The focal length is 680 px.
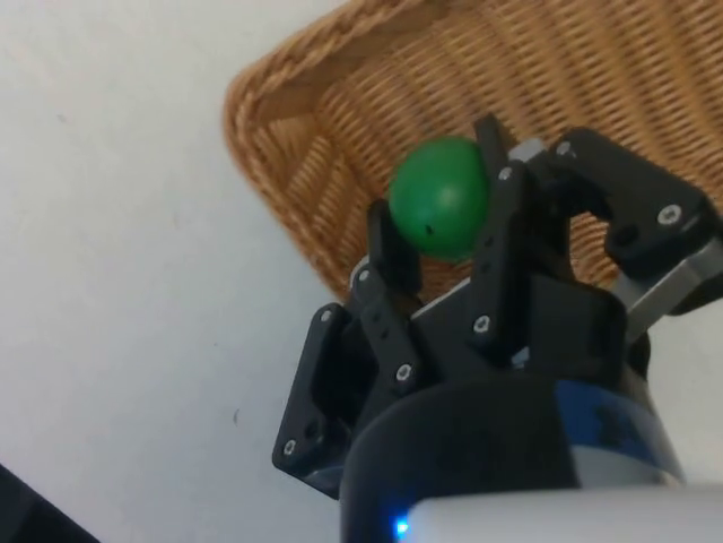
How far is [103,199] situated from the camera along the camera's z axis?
0.426m

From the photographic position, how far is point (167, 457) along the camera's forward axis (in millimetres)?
567

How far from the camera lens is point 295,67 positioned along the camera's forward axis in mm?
300

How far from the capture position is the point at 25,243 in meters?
0.452

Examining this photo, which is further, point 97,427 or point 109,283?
point 97,427

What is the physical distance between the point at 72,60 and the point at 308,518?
0.405 meters

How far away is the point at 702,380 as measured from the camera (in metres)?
0.458

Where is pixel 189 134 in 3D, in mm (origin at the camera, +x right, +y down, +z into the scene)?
(-100, -85, 394)

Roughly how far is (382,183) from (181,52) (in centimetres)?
12.7

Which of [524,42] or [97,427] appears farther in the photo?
[97,427]

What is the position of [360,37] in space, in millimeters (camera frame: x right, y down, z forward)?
(-1, -105, 296)

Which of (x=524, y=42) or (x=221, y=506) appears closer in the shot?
(x=524, y=42)

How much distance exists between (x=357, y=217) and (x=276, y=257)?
8.1cm

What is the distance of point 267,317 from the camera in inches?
18.40

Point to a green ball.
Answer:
[441,198]

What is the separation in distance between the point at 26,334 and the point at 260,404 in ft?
0.575

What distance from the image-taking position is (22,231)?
446 mm

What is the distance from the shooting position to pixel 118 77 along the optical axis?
37.8cm
